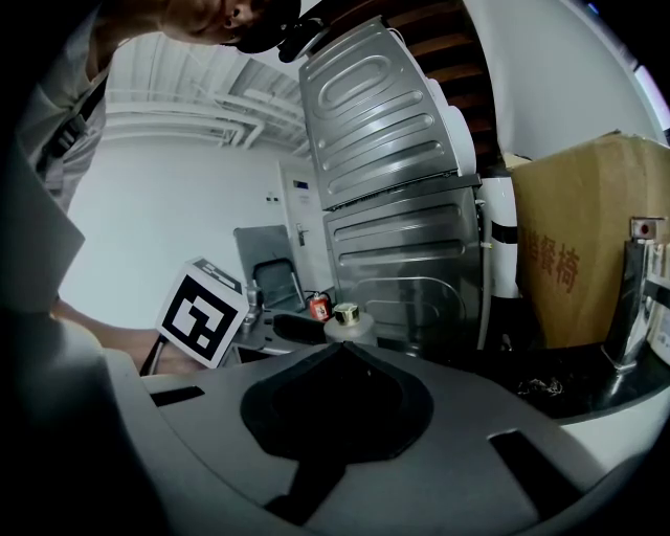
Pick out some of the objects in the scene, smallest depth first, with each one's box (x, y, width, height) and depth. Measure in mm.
- white plastic bottle: [325, 303, 53, 44], 185 mm
- metal appliance panel: [326, 179, 156, 176], 435 mm
- red bottle: [308, 292, 24, 29], 949 mm
- white door: [281, 164, 53, 127], 2316 mm

